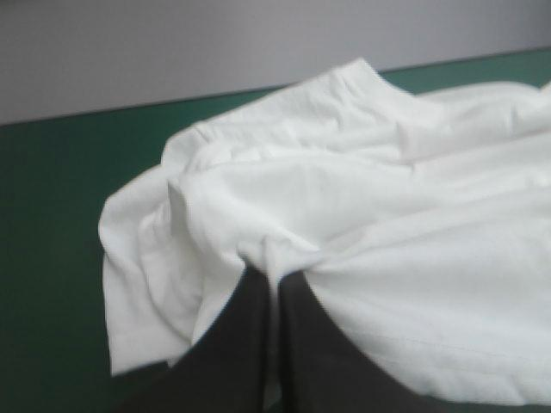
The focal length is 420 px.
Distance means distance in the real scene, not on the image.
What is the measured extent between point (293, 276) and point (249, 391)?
0.05 meters

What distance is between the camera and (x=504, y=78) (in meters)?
0.33

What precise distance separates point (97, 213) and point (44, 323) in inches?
2.91

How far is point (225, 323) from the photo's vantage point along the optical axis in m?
0.09

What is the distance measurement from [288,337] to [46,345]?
0.738ft

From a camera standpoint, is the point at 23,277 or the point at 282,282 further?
the point at 23,277

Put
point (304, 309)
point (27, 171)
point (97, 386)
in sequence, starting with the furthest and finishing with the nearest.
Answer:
point (27, 171) > point (97, 386) > point (304, 309)

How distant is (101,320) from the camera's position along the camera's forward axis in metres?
0.26

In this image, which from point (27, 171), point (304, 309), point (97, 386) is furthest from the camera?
point (27, 171)

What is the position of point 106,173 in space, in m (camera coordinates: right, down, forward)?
(-0.119, -0.009, 0.308)

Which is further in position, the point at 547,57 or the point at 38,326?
the point at 547,57

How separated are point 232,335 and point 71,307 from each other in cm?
21.2

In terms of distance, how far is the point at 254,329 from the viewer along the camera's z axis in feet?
0.28

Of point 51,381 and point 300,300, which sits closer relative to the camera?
point 300,300

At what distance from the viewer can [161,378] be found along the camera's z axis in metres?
0.07

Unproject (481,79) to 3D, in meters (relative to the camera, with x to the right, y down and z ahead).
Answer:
(0.161, -0.082, 0.331)

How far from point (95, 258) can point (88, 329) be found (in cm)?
4.5

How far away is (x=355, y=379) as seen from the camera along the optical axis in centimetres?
6.7

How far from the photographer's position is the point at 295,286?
0.334 ft

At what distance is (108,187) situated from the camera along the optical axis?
302 millimetres

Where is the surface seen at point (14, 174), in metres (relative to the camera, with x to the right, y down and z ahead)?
(-0.187, -0.008, 0.313)

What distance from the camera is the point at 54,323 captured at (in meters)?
0.26

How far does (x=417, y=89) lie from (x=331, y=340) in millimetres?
287
